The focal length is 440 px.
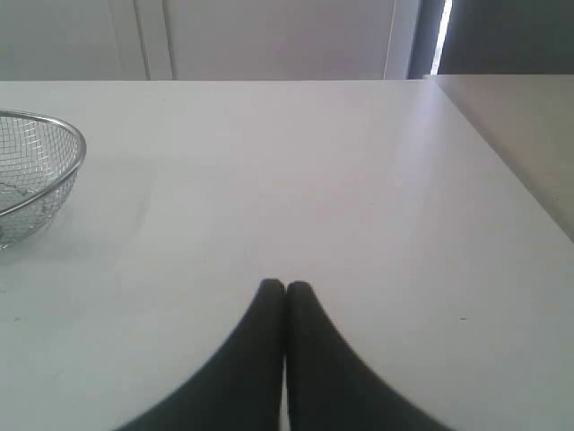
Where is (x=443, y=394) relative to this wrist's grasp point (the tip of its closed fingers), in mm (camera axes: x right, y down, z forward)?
(94, 86, 151)

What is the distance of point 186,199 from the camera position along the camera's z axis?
0.45 metres

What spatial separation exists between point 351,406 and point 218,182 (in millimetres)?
419

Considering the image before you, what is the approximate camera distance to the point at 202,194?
1.487 feet

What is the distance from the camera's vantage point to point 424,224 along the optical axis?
407 millimetres

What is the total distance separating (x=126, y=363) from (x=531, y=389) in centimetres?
25.6

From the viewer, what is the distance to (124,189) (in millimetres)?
463

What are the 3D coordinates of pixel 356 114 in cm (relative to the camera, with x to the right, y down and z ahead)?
(9.7, -11.4, 60.9)

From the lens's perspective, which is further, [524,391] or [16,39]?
[16,39]

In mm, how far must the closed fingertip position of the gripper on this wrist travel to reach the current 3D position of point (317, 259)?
253

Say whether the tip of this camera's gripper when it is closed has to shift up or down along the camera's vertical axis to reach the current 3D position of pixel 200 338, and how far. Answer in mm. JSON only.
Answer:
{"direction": "down", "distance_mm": 64}

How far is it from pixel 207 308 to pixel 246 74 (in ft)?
2.49

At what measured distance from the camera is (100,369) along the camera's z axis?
290 mm

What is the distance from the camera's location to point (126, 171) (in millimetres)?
495

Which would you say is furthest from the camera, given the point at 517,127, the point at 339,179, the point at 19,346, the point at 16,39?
the point at 16,39

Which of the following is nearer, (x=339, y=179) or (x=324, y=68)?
(x=339, y=179)

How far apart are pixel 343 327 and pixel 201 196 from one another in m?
0.21

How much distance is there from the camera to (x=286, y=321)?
0.10 metres

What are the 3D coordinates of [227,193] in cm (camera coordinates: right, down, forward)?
(-6.0, -0.4, 45.4)

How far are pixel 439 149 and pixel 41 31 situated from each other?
2.786 feet

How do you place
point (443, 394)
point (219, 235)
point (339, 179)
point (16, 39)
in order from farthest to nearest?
point (16, 39), point (339, 179), point (219, 235), point (443, 394)

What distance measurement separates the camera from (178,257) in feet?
1.23

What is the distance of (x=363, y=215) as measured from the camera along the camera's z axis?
1.381 feet

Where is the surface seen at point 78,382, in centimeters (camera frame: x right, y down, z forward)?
(-13.1, 11.8, 28.3)

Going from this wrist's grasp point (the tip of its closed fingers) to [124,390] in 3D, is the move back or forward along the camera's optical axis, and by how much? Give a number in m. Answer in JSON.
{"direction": "forward", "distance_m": 0.158}

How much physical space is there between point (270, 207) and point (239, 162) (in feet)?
0.31

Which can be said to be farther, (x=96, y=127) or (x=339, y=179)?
(x=96, y=127)
